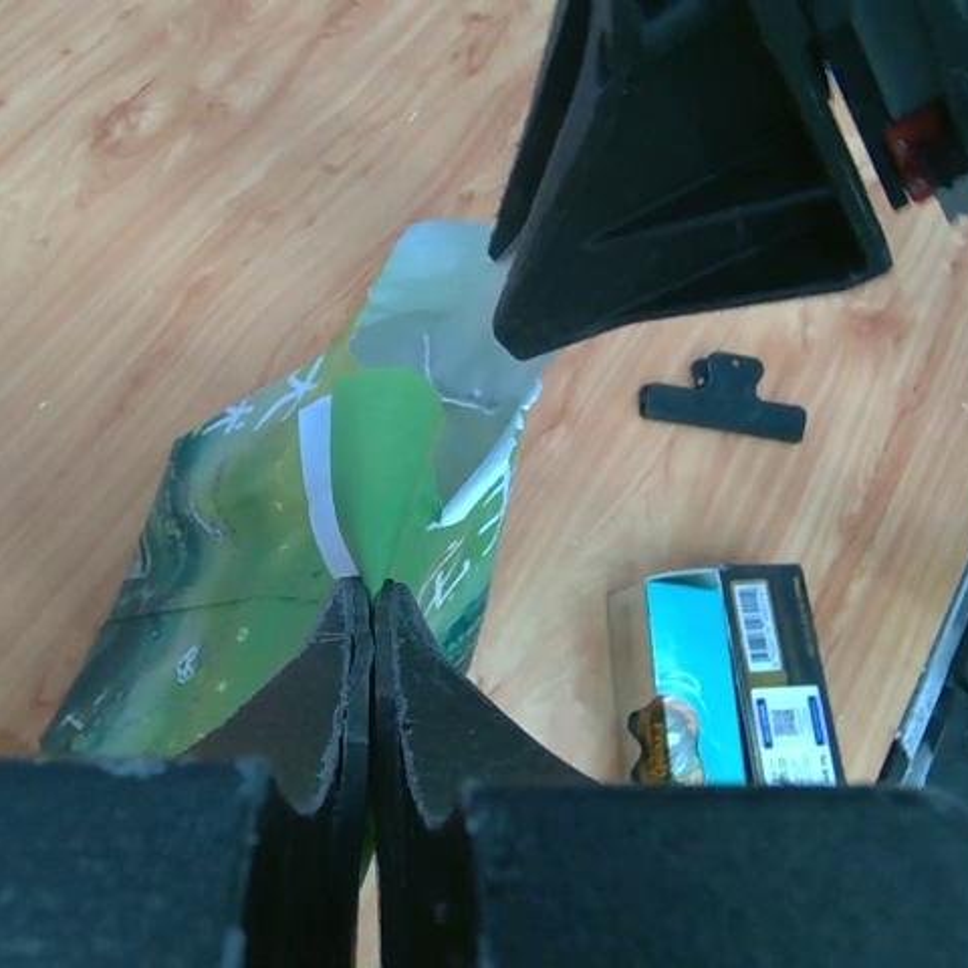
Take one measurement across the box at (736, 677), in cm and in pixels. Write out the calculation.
Actual span ≈ 10.1 cm
Edges: (615, 686), (820, 672)
Span in pixels = √((820 - 615)² + (686 - 672)²) = 205 px
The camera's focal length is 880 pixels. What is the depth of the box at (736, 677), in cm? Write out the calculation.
Distance = focal length · actual span / span in pixels = 880 · 10.1 / 205 = 43.4 cm
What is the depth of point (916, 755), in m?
0.469
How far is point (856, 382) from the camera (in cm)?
53.7
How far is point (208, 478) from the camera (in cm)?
29.1
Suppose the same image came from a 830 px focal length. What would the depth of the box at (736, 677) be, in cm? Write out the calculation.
Distance = focal length · actual span / span in pixels = 830 · 10.1 / 205 = 40.9 cm
